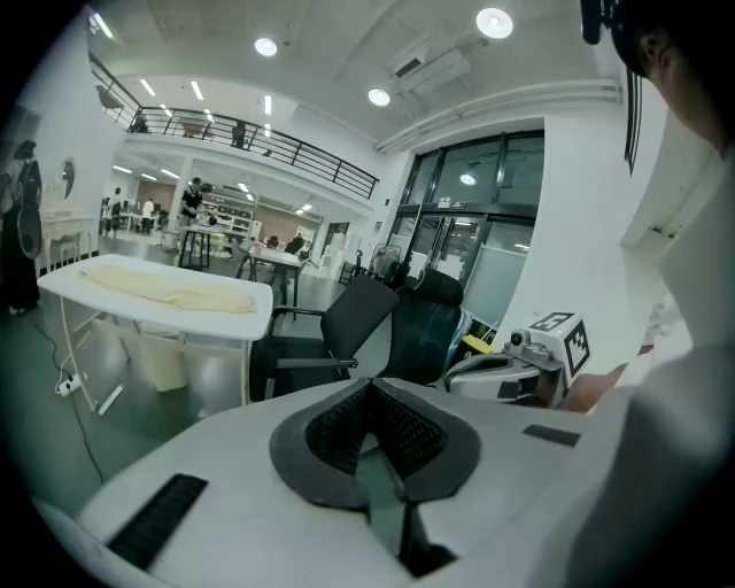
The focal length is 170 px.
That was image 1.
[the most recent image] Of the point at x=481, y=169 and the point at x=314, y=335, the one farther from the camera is the point at x=481, y=169.
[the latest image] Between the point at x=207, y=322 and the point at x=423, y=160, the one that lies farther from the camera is the point at x=423, y=160.
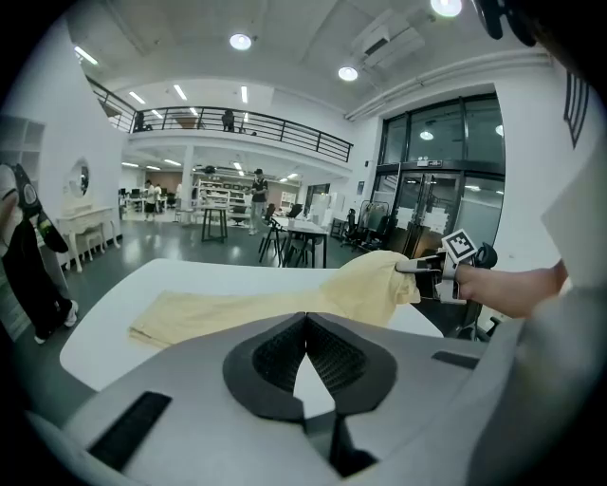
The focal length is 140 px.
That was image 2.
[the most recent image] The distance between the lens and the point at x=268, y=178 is 6.6 m.
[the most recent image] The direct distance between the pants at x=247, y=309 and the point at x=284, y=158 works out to 4.8 m.
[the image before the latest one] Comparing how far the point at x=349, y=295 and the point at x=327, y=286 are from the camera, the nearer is the point at x=349, y=295.
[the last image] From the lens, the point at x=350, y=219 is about 4.0 m away.
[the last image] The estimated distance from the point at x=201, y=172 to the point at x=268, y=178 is 3.4 m.
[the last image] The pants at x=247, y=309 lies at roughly 0.4 m from the camera.
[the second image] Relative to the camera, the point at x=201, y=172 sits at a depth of 3.6 m.
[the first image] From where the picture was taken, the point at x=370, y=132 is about 4.3 m away.
